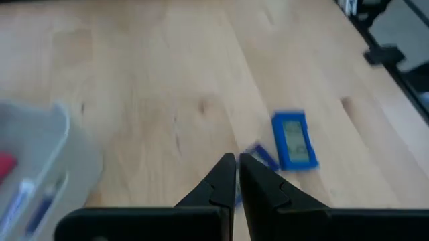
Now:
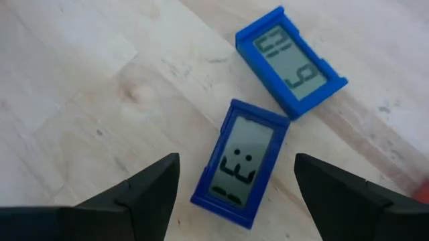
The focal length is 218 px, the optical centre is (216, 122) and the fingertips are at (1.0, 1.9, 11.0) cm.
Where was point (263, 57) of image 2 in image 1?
[283, 130]
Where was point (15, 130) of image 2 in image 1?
[130, 92]
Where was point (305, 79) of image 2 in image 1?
[299, 152]
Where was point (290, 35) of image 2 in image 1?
[302, 128]
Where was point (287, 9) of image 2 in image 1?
[306, 114]
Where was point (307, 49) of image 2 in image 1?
[307, 139]
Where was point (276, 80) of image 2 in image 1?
[284, 144]
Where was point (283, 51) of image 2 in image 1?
[295, 133]
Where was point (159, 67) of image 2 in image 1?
[225, 105]
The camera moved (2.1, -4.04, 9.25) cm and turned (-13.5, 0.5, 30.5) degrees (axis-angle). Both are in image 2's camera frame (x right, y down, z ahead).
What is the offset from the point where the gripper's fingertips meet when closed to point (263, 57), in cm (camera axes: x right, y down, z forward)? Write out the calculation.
In image 1: (283, 130)
Lens distortion: small
Corrected for the turn = (283, 130) rotated by (13.5, -0.5, -30.5) degrees = (264, 44)
Disparity in y = 44 − 57 = -13 px
Pixels from centre = 44 − 122 = -78 px
Depth = (focal length × move down − pixels from centre × move ahead) / disparity = (218 × (-4.04) − (-78) × 9.25) / (-13) = (-880.72 − (-721.5)) / (-13) = -159.22 / (-13) = 12.2 cm
Right of the camera = (x − centre x) × depth / focal length = (263 − 216) × 12.2 / 218 = 2.6 cm
Down from the camera = (y − centre y) × depth / focal length = (57 − 122) × 12.2 / 218 = -3.6 cm
From the fingertips = (right, down, depth) − fingertips = (2.6, -3.6, 12.2) − (1.0, 1.9, 11.0) = (1.6, -5.5, 1.2) cm
Between the fingers? no
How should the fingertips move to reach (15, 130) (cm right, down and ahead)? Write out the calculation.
In image 1: (130, 92)
Lens distortion: small
Corrected for the turn = (130, 92) rotated by (13.5, -0.5, -30.5) degrees = (108, 91)
Disparity in x = 108 − 15 = 93 px
Pixels from centre = 108 − 216 = -108 px
Depth = (focal length × move right − pixels from centre × move ahead) / disparity = (218 × 2.1 − (-108) × 9.25) / 93 = (457.8 − (-999)) / 93 = 1456.8 / 93 = 15.7 cm
Right of the camera ≈ -14.7 cm
Down from the camera ≈ 0.6 cm
From the fingertips = (right, down, depth) − fingertips = (-14.7, 0.6, 15.7) − (1.0, 1.9, 11.0) = (-15.7, -1.3, 4.7) cm
Between the fingers? no
